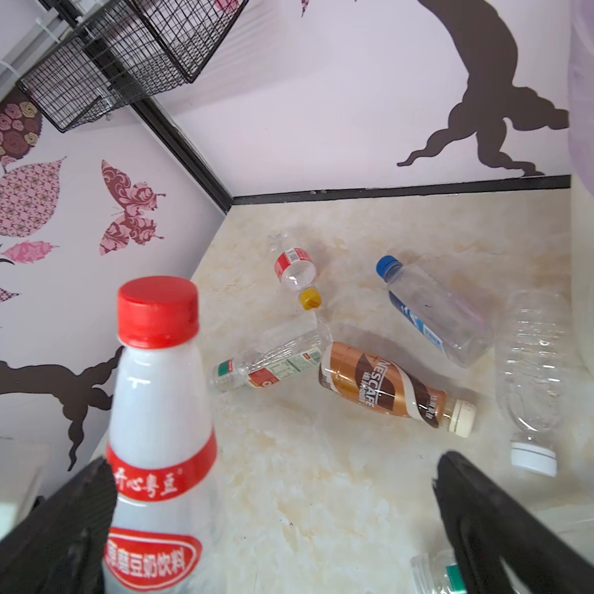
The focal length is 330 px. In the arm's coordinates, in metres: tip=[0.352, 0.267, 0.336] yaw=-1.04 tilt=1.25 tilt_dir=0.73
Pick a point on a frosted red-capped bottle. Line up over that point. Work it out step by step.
Frosted red-capped bottle: pixel (164, 543)
Where the gripper would land: (460, 564)
Gap right in the image ≈ -0.069 m
Gap up in the image ≈ -0.009 m, ignoring height (the point only appears above the landing spot because of the viewpoint)
Image right, in the arm's axes = (cos(yaw), sin(yaw)) = (cos(-1.04), sin(-1.04)) = (0.506, -0.862)
Image up, in the arm's axes = (-sin(yaw), cos(yaw)) = (0.862, 0.506)
Move = gap right × image right + gap up × image up = -0.069 × (0.506, -0.862) + (-0.009) × (0.862, 0.506) = (-0.043, 0.055) m
Goal = tip + move = (0.352, 0.267) + (-0.043, 0.055) = (0.309, 0.322) m
Length of the move = √((-0.043)² + 0.055²) = 0.070 m
Lined up already (within 0.02 m)? 0.070 ≥ 0.02, so no
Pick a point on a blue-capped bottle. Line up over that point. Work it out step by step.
Blue-capped bottle: pixel (448, 320)
Where the gripper would land: (460, 564)
Gap right in the image ≈ 0.062 m, ignoring height (the point only appears left of the landing spot because of the viewpoint)
Gap up in the image ≈ 0.192 m
Image right, in the arm's axes = (cos(yaw), sin(yaw)) = (cos(-1.04), sin(-1.04)) = (0.506, -0.862)
Image up, in the arm's axes = (-sin(yaw), cos(yaw)) = (0.862, 0.506)
Move = gap right × image right + gap up × image up = 0.062 × (0.506, -0.862) + 0.192 × (0.862, 0.506) = (0.197, 0.044) m
Goal = tip + move = (0.352, 0.267) + (0.197, 0.044) = (0.549, 0.311) m
Length of the move = √(0.197² + 0.044²) = 0.202 m
Lined up already (within 0.02 m)? 0.202 ≥ 0.02, so no
